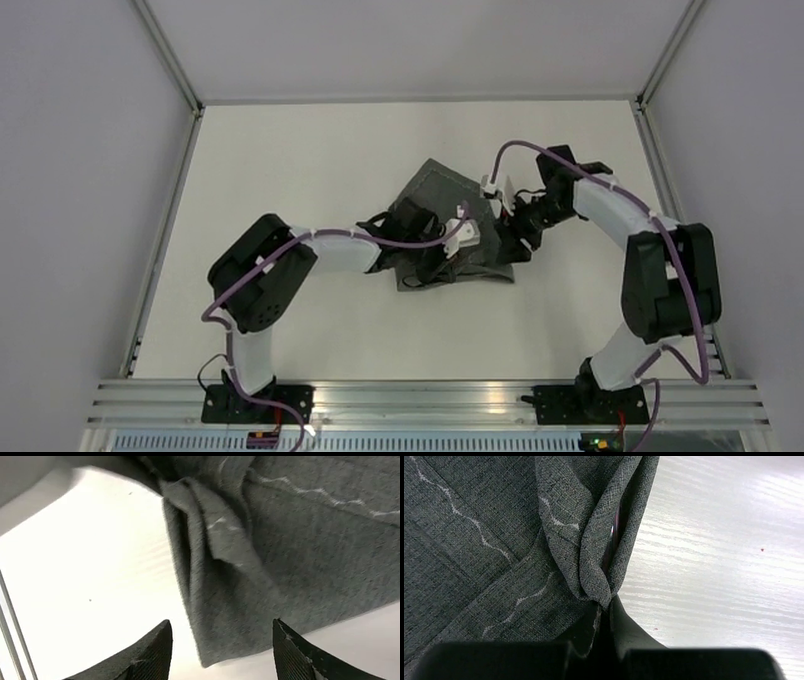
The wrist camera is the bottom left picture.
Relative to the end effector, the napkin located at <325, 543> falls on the right.
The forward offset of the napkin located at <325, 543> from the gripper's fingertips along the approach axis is 7 cm.
